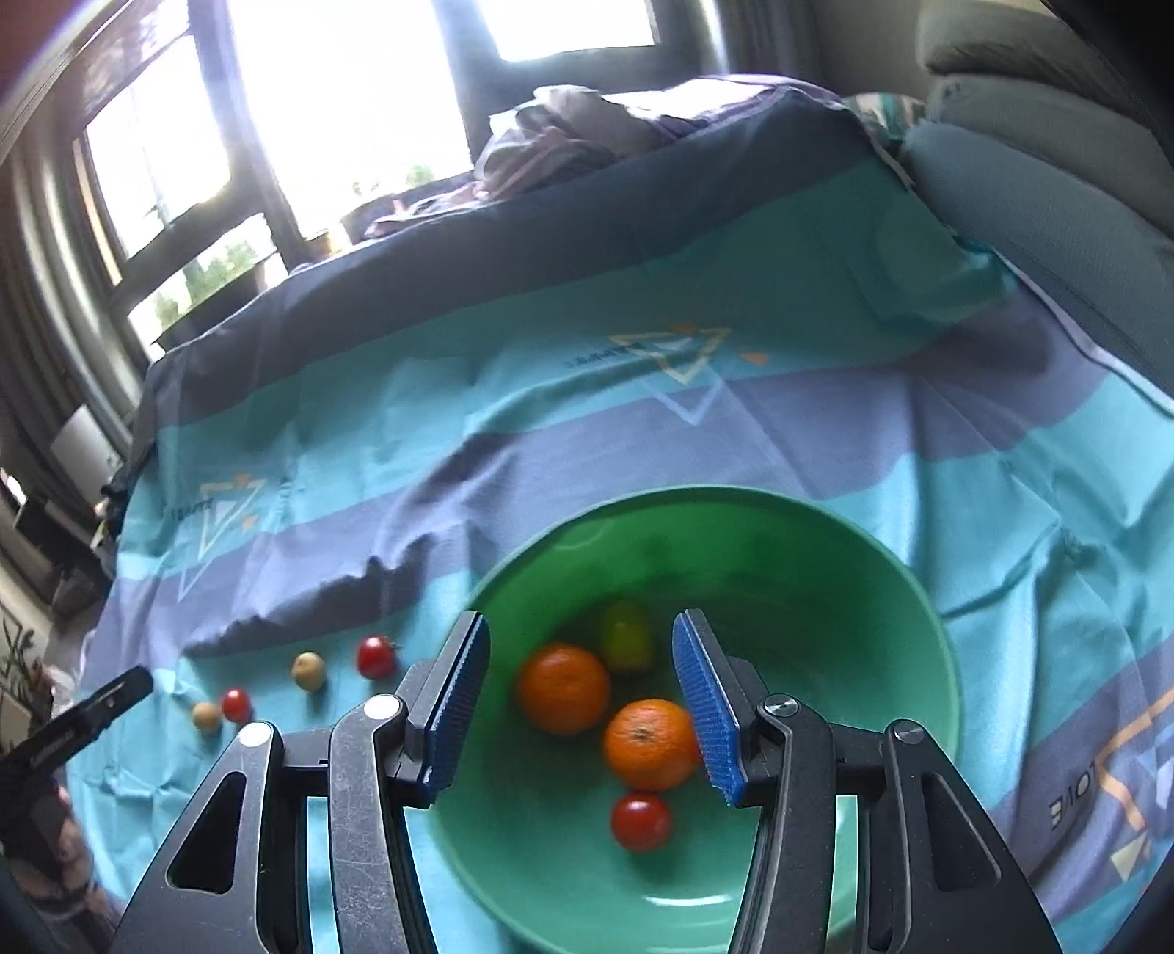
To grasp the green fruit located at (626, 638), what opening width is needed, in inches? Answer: About 1.0 in.
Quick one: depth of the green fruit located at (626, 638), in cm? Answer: Close to 21.8 cm.
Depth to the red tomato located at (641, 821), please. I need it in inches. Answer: 6.0 in or so.
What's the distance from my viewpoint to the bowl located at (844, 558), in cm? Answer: It's roughly 17.7 cm from the lens.
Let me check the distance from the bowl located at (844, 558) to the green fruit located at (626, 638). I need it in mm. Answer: Just about 111 mm.
